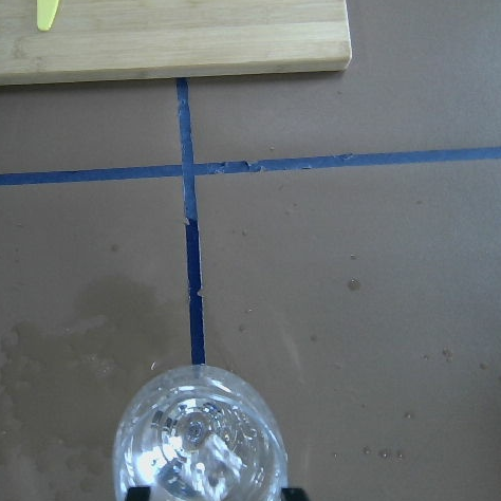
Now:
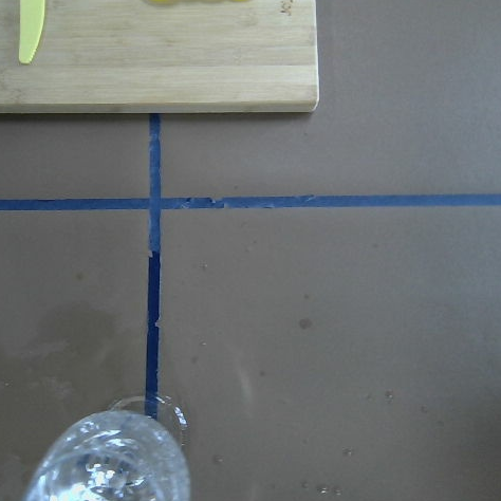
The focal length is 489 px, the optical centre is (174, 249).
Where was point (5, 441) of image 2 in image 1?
[46, 425]
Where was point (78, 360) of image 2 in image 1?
[119, 336]
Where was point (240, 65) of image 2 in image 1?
[269, 23]
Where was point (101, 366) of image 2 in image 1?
[144, 340]
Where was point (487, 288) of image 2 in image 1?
out of view
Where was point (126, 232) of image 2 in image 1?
[160, 200]
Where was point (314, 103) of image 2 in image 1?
[347, 59]
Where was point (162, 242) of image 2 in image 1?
[198, 209]
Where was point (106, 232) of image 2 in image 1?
[139, 201]
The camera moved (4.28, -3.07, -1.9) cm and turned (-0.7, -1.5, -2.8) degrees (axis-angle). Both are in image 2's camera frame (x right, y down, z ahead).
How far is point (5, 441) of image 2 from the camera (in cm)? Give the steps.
Match in image 1: (46, 425)
Lens distortion: small
Without the rotation = (46, 425) rotated by (0.7, 1.5, 2.8) degrees = (52, 411)
Shift in x = 52 - 5 = 47 px
Pixels from centre = 52 - 174 = -122 px
Depth = (focal length * move right - pixels from centre * move ahead) / shift = (489 * 4.28 - (-122) * (-1.9)) / 47 = (2092.92 - 231.8) / 47 = 1861.12 / 47 = 39.6 cm
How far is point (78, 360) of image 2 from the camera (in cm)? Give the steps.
Match in image 1: (119, 336)
Lens distortion: small
Without the rotation = (119, 336) rotated by (0.7, 1.5, 2.8) degrees = (128, 327)
Shift in x = 128 - 78 = 50 px
Pixels from centre = 128 - 174 = -46 px
Depth = (focal length * move right - pixels from centre * move ahead) / shift = (489 * 4.28 - (-46) * (-1.9)) / 50 = (2092.92 - 87.4) / 50 = 2005.52 / 50 = 40.1 cm
